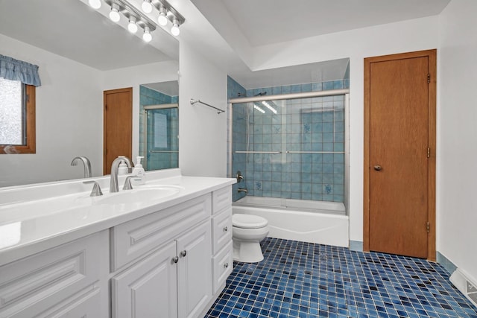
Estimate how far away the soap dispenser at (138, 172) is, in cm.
154.9
